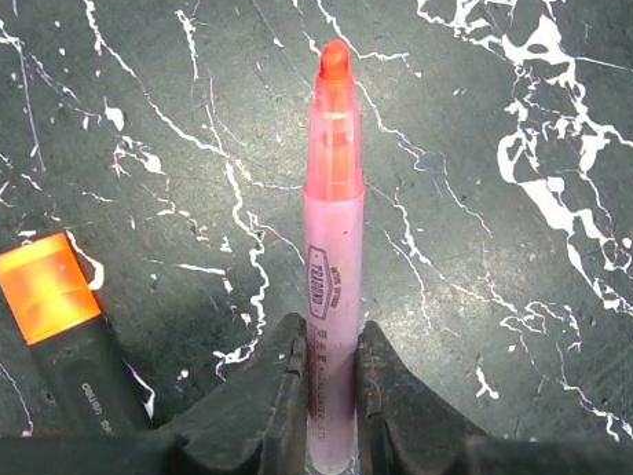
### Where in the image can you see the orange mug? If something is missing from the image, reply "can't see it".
can't see it

### Measure how far the surface at (185, 427) and the pale pink pen @ (335, 238) are from each other. Roughly is fine. If something is missing from the image, reply "can't see it".
I get 0.04 m.

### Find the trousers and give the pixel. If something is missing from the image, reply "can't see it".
can't see it

### Is it more than 0.14 m from the camera to the surface at (32, 368)? Yes or no?
yes

